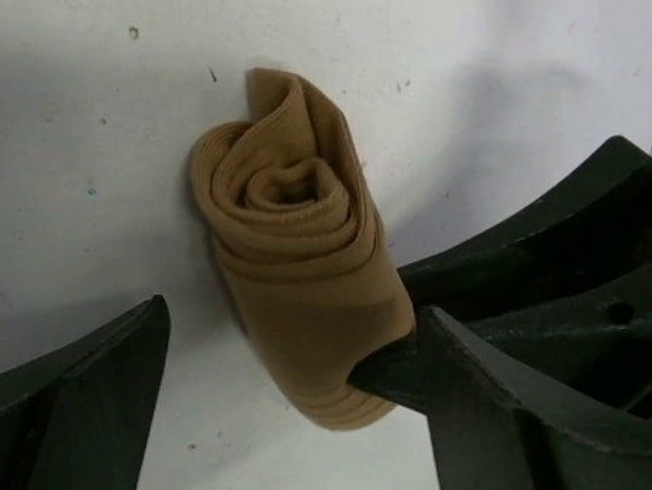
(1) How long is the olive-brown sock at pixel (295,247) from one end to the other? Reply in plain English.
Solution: It measures roughly 114mm.
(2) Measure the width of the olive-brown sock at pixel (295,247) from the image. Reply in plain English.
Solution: roughly 47mm
